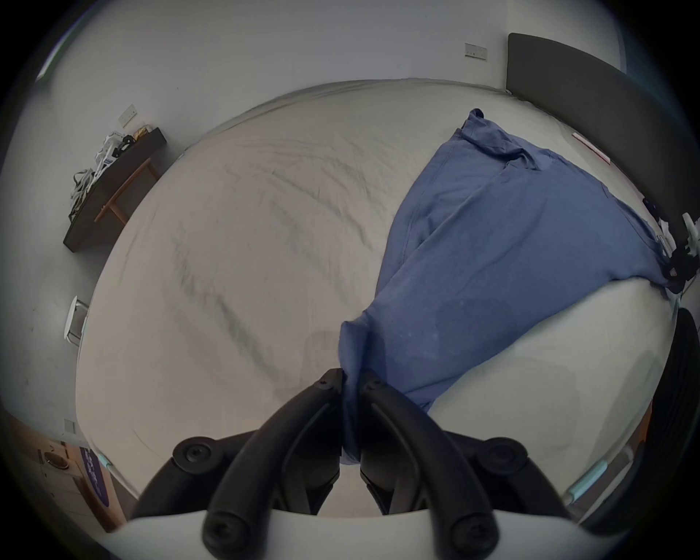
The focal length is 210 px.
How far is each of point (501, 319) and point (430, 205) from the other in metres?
0.12

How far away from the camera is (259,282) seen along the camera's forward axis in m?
0.18

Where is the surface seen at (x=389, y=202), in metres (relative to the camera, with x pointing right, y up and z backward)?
(0.042, 0.083, -0.206)

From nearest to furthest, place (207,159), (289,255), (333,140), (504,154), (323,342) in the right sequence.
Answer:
(323,342)
(289,255)
(504,154)
(333,140)
(207,159)

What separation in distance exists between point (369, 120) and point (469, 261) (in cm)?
40.0

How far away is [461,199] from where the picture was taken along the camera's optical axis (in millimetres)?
186

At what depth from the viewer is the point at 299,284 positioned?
0.553 feet

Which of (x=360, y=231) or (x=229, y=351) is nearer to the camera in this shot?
(x=229, y=351)

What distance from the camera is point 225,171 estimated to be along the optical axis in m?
0.34

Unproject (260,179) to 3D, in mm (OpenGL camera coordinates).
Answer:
(-140, 158, -280)

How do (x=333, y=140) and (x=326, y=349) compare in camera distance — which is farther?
(x=333, y=140)

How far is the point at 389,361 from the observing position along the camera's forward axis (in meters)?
0.12

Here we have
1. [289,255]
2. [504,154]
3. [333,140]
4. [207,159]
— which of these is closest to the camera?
[289,255]

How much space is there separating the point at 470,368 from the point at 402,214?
0.15 metres

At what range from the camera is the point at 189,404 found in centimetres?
12.4

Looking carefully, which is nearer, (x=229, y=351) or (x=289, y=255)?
(x=229, y=351)

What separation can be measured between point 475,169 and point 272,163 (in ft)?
1.04

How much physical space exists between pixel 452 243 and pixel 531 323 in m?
0.10

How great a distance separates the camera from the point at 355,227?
0.19 meters

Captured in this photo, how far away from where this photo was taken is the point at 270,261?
18.7cm

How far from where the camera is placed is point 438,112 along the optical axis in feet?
1.20

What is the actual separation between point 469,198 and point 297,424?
0.741ft

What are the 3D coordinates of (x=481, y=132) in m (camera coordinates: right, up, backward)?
(0.226, 0.255, -0.248)
